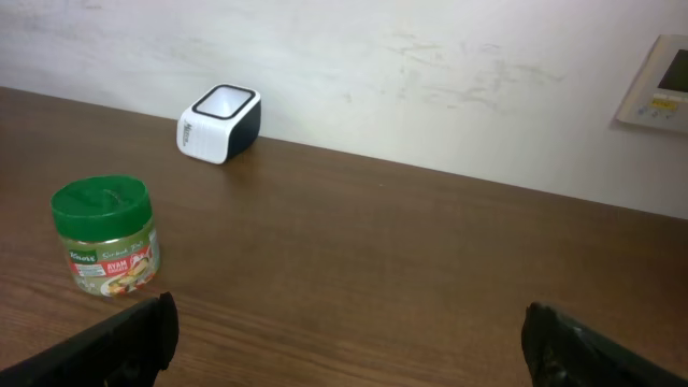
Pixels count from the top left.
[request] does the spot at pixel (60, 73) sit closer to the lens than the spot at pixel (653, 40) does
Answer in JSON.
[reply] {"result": false}
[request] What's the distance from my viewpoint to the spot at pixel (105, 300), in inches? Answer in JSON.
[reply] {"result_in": 11}
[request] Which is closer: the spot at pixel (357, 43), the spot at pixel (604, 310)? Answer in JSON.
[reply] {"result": "spot at pixel (604, 310)"}
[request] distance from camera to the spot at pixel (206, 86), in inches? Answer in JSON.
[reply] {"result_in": 24}
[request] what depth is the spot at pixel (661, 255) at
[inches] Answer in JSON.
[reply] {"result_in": 19}
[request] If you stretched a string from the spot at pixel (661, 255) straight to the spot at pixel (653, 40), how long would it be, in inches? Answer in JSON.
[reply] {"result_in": 12}
